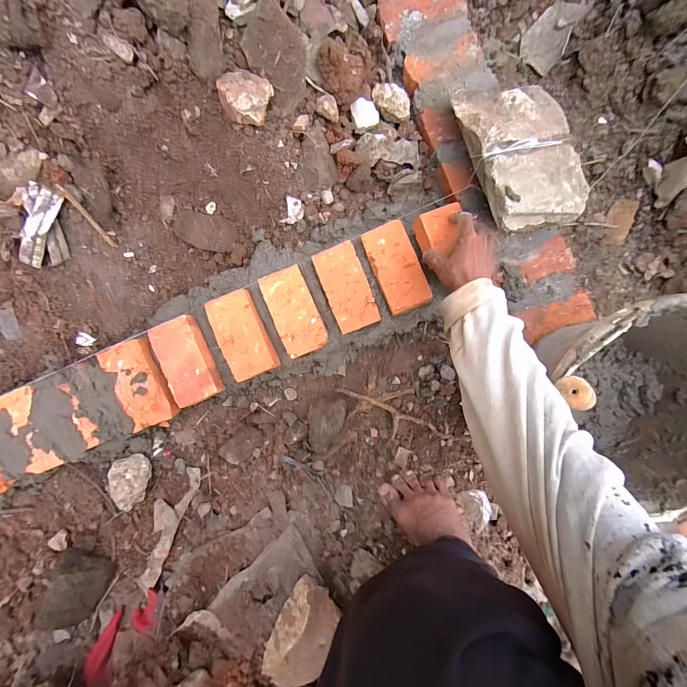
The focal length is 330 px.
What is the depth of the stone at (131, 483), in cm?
66.5
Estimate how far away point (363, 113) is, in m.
0.582
